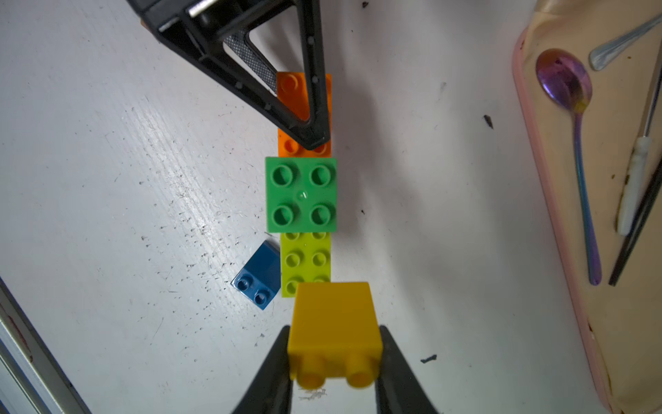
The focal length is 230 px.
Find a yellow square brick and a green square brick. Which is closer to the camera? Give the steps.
Yellow square brick: at (334, 345), depth ≈ 7.5 cm
Green square brick: at (302, 180), depth ≈ 11.9 cm
Comparison: 7.5 < 11.9
Closer to the camera: yellow square brick
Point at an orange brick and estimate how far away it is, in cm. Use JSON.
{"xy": [290, 91], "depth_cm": 13.3}
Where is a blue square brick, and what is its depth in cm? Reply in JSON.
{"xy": [256, 281], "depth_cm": 17.4}
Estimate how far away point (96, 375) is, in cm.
20.3
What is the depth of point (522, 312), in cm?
22.8
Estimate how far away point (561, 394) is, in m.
0.24
